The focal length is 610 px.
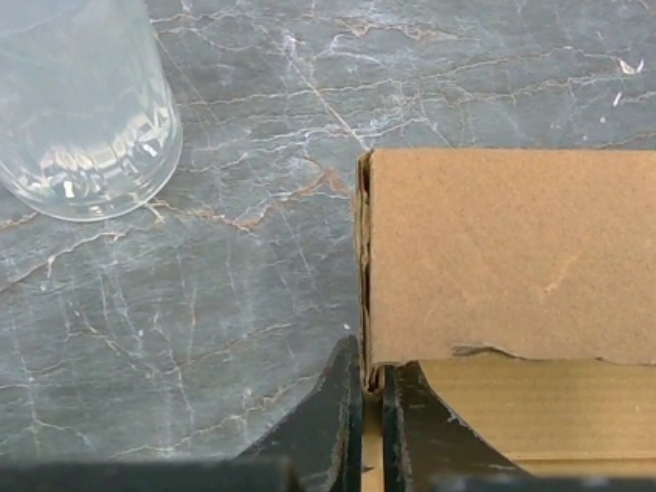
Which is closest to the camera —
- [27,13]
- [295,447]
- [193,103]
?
[295,447]

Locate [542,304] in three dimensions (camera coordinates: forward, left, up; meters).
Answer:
(0.104, -0.038, -0.010)

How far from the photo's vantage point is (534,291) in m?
0.106

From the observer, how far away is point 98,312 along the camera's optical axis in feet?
0.692

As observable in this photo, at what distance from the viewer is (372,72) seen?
0.250 metres

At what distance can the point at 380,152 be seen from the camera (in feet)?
0.409

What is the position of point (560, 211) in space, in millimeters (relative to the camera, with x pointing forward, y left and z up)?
(114, -45, 7)

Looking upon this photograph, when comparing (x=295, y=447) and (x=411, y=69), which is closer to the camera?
(x=295, y=447)

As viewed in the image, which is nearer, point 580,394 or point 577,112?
point 580,394

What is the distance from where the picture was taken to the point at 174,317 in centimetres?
21.1

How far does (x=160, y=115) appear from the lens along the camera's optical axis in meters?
0.205

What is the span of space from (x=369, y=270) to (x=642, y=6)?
0.234 m

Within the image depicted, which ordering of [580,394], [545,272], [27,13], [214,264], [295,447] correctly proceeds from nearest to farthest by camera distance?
[295,447], [545,272], [27,13], [580,394], [214,264]

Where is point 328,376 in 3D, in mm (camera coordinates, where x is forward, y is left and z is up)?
(119, 0, -26)

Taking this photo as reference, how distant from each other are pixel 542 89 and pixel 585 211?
6.06 inches

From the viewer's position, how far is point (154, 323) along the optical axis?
210mm

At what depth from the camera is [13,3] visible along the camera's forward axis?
13.2cm

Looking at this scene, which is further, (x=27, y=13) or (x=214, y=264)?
(x=214, y=264)

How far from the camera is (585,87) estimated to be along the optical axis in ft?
0.822

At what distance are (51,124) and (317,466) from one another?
13.3 centimetres

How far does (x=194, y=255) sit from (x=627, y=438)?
0.158 metres

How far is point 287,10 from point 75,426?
0.179 metres

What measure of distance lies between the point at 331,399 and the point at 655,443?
0.135 metres
